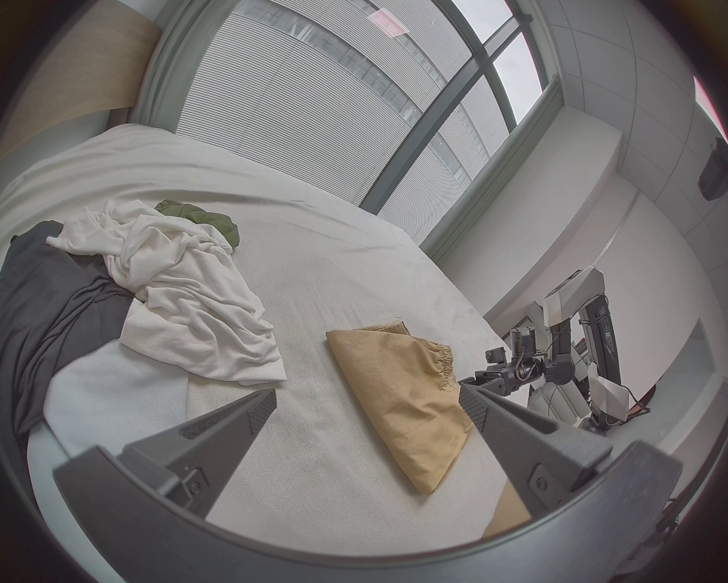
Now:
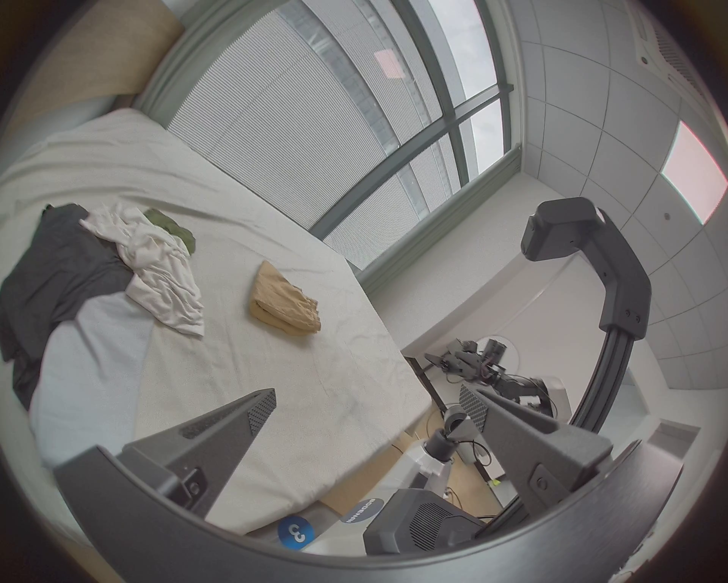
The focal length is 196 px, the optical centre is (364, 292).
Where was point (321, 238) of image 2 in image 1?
[376, 215]
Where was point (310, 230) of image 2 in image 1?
[362, 208]
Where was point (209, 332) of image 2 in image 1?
[292, 369]
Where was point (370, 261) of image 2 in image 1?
[429, 230]
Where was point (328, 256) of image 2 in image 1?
[391, 230]
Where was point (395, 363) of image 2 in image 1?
[493, 340]
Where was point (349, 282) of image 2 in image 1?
[419, 255]
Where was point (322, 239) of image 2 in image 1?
[377, 216]
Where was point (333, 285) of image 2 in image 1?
[409, 261]
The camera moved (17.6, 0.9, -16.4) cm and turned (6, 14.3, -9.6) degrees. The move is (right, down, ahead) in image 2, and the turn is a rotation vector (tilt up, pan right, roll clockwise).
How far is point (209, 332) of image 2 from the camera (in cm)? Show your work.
Match in image 1: (292, 369)
Lens distortion: too large to triangulate
Depth ≈ 35.0 cm
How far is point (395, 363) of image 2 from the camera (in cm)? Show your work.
Match in image 1: (493, 340)
Lens distortion: too large to triangulate
Depth ≈ 109.0 cm
